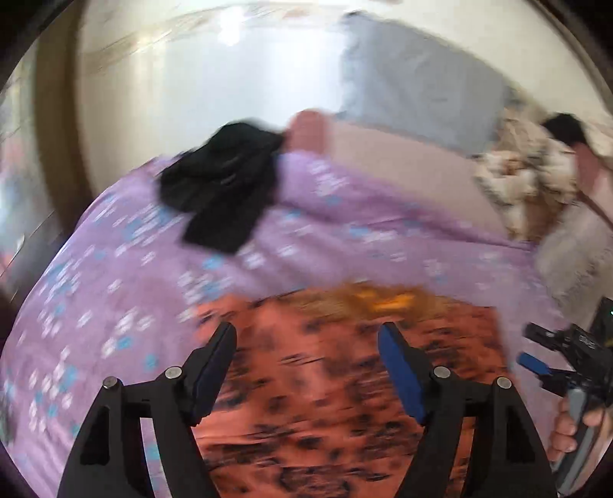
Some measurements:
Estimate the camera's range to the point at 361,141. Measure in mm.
Its depth is about 437 millimeters.
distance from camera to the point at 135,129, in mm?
595 millimeters or so.
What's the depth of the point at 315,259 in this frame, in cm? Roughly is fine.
The depth is 38 centimeters.
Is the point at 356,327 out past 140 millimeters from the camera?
yes
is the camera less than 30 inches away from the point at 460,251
yes
